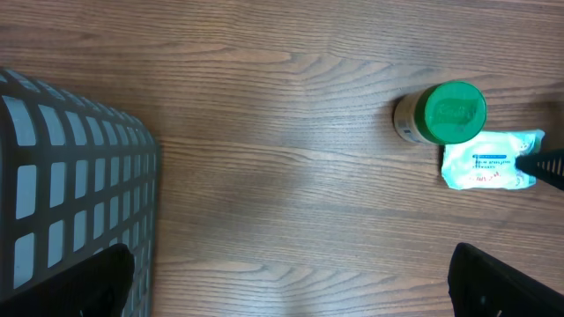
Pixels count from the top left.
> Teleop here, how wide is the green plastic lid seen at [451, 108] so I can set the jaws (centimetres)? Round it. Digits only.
7
